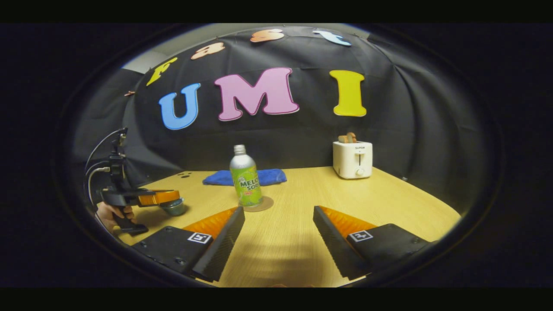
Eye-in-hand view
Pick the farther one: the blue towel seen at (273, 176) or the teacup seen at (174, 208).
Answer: blue towel
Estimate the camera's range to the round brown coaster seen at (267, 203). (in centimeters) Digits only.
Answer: 36.7
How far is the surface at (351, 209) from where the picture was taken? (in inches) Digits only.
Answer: 11.4
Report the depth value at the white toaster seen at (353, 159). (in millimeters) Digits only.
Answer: 447
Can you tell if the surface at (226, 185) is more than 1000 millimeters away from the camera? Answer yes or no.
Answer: No.
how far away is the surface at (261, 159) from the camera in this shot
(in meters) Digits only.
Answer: 0.693
